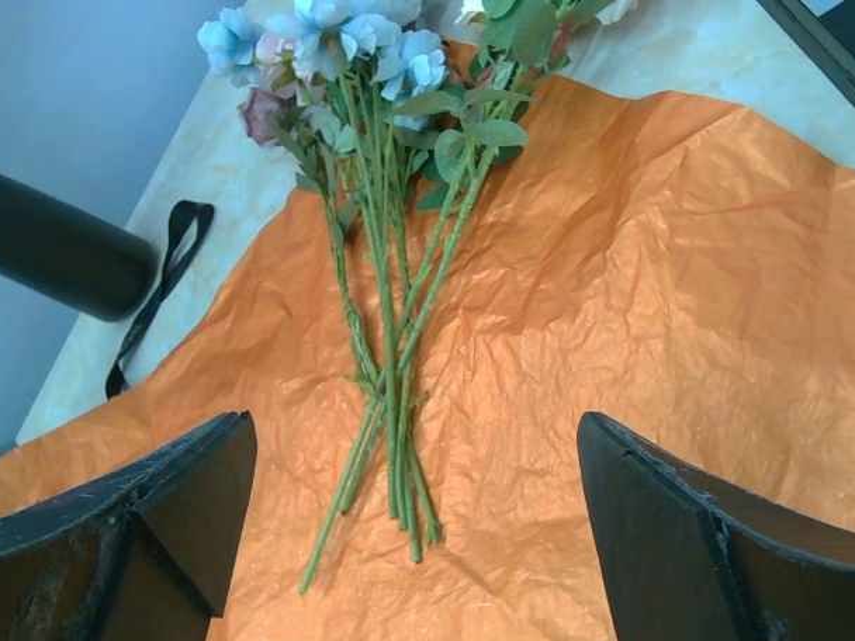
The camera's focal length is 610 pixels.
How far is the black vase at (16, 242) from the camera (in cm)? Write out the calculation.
Real size ≈ 8.4 cm
Edges: (2, 273), (40, 192)
Apparent size = √((40 − 2)² + (273 − 192)²) = 89 px
Depth = focal length × real size ÷ apparent size = 610 × 8.4 ÷ 89 = 57.6 cm
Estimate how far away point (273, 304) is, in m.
0.504
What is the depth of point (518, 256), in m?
0.373
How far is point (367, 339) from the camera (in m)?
0.427
